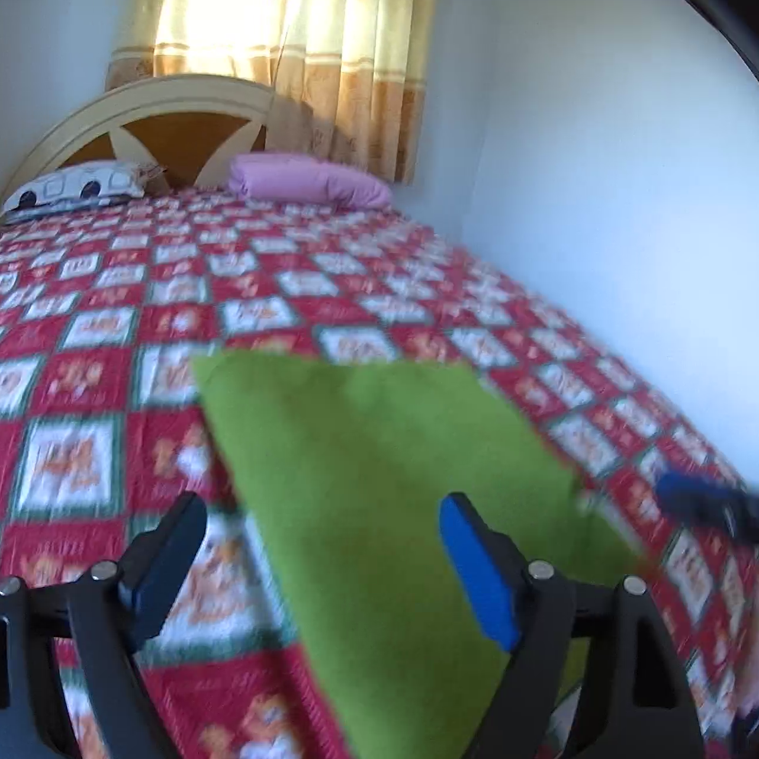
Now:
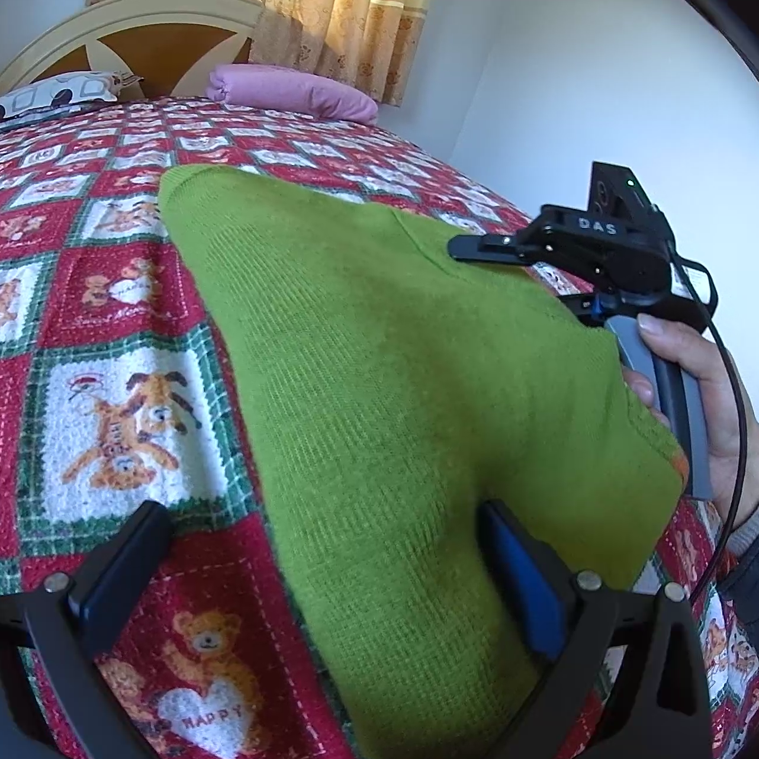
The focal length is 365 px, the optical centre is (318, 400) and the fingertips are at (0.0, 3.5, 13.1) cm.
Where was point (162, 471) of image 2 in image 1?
[236, 612]
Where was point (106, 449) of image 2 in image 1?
[197, 597]
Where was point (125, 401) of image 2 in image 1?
[206, 560]
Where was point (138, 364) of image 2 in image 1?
[213, 532]
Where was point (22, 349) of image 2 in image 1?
[114, 514]
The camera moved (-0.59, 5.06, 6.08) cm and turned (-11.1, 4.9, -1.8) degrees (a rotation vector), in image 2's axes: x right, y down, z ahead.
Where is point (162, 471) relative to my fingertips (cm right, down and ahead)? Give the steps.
Match in image 1: (236, 612)
Lens distortion: too large to triangulate
Estimated depth: about 11.2 cm
Right of the camera: about -5.2 cm
Down from the camera: about 2.4 cm
From the fingertips = (right, down, depth) - fingertips = (-5.2, 2.4, 11.2) - (0.0, 3.5, 13.1) = (-5.2, -1.1, -1.9) cm
Between the fingers? no
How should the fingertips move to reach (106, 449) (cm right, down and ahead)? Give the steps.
Match in image 1: (197, 597)
Lens distortion: too large to triangulate
Estimated depth: about 11.1 cm
Right of the camera: about -7.4 cm
Down from the camera: about 1.7 cm
From the fingertips = (right, down, depth) - fingertips = (-7.4, 1.7, 11.1) - (0.0, 3.5, 13.1) = (-7.4, -1.8, -2.0) cm
Between the fingers? no
